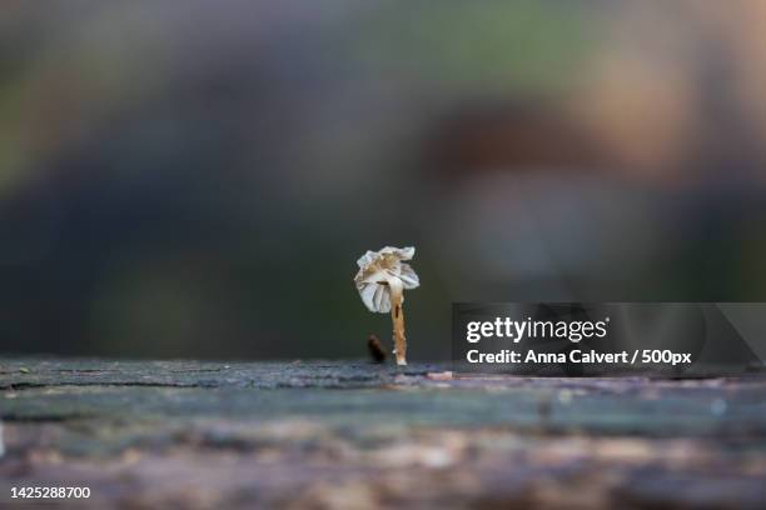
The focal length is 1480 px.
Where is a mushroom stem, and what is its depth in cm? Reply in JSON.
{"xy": [398, 320], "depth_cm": 27.7}
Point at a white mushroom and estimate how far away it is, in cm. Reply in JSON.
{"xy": [388, 288], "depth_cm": 28.2}
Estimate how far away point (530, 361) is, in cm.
24.2
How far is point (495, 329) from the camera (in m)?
0.24
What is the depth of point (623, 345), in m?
0.24
